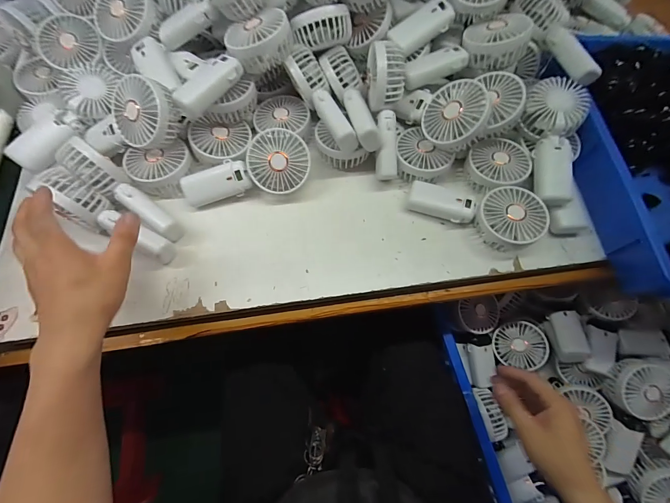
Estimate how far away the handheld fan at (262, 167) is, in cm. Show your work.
Edge pixels: (180, 180), (310, 160)
Actual size ≈ 18.5 cm
Size in the image = √((310 - 180)² + (180 - 160)²) = 132 px
Focal length ≈ 310 px
Distance from the camera = focal length · actual size / size in the image = 310 · 18.5 / 132 = 43.4 cm
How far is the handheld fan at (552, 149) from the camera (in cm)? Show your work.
Edge pixels: (568, 78), (543, 201)
Actual size ≈ 17.4 cm
Size in the image = √((568 - 543)² + (201 - 78)²) = 126 px
Distance from the camera = focal length · actual size / size in the image = 310 · 17.4 / 126 = 42.8 cm
